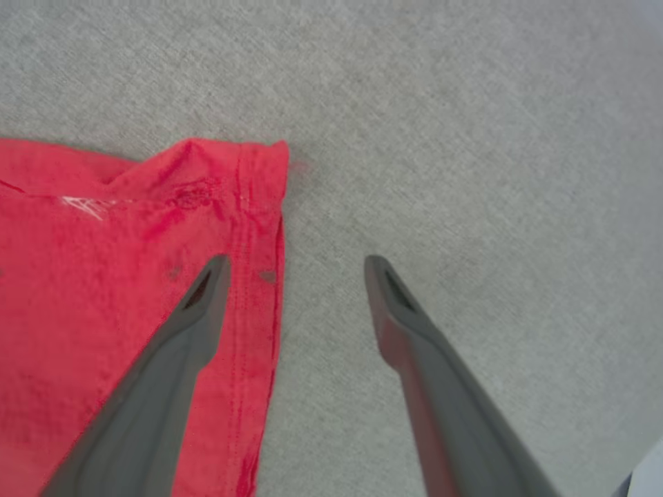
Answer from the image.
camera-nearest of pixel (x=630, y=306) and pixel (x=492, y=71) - pixel (x=492, y=71)
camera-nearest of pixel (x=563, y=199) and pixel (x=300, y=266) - pixel (x=300, y=266)
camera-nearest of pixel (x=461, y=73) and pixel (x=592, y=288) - pixel (x=461, y=73)
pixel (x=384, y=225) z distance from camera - 161 millimetres
